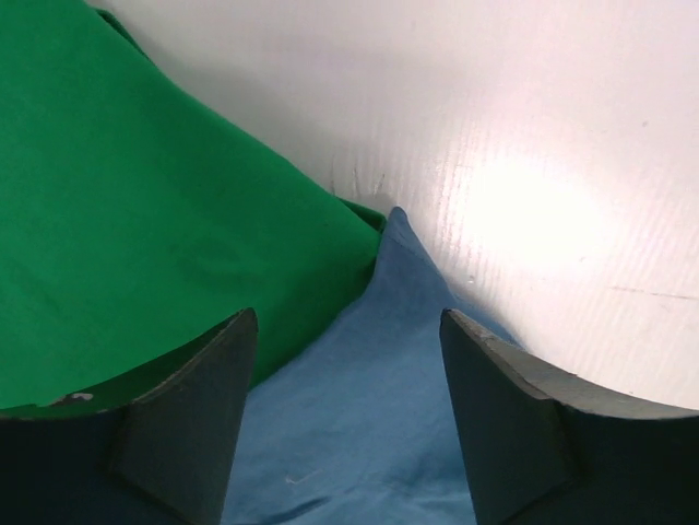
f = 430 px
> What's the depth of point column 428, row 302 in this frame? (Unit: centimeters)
18.9 centimeters.
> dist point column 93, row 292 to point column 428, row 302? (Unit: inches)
5.9 inches.
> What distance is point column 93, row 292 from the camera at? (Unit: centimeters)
19.3 centimeters.
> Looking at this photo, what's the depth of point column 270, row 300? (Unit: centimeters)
18.5 centimeters.
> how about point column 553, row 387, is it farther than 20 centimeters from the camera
No.
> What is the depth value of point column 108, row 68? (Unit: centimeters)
15.9 centimeters.
